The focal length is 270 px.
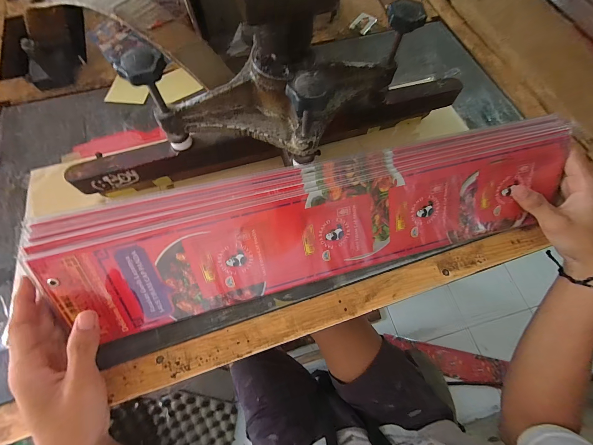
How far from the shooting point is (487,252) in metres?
0.335

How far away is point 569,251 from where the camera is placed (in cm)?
31.3

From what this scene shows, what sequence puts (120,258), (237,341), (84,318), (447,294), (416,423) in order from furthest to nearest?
(447,294) > (416,423) > (237,341) > (120,258) > (84,318)

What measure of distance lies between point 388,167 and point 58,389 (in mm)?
350

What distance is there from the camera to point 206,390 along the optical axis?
98.2cm

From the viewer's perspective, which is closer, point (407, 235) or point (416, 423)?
point (407, 235)

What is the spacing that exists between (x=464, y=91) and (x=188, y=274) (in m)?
0.490

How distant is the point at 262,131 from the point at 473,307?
1.263 meters

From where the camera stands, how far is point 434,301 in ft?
4.017

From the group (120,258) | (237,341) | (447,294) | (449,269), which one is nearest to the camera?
(120,258)

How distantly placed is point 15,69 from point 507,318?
5.168ft

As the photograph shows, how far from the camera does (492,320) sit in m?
1.108

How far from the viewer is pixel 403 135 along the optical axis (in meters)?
0.398

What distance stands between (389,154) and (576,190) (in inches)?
8.49

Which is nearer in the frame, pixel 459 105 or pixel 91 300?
pixel 91 300

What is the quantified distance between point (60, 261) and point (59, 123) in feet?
0.880

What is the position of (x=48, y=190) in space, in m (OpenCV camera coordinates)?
(-0.317, -0.041, 0.344)

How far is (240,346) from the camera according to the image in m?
0.286

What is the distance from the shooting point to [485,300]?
1112mm

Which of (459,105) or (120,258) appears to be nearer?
(120,258)

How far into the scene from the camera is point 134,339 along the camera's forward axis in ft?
0.912

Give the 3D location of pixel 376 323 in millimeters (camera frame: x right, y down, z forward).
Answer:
(332, 420, 1123)

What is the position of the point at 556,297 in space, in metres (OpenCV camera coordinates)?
(0.325, 0.094, 0.337)
